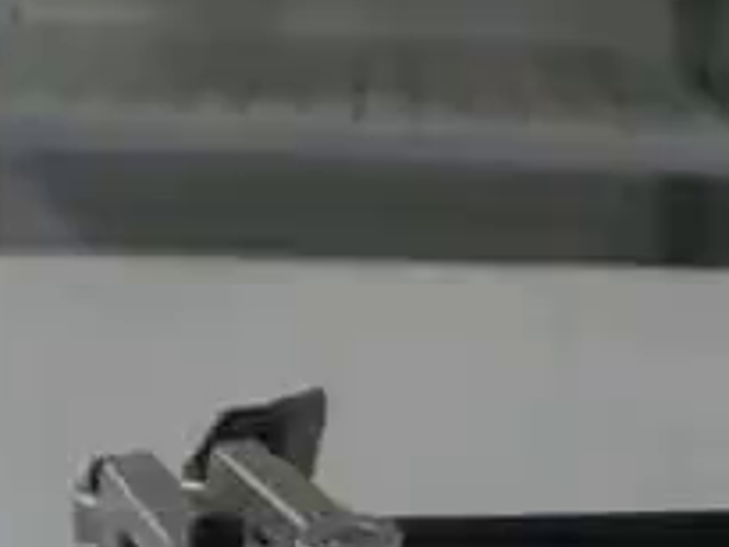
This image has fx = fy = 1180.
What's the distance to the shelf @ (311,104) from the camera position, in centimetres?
122.2

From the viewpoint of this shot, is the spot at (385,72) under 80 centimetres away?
No

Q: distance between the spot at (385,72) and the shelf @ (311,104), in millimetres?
166

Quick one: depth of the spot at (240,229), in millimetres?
1575

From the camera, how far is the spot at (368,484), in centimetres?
45.1

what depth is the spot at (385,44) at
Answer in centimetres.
146.9

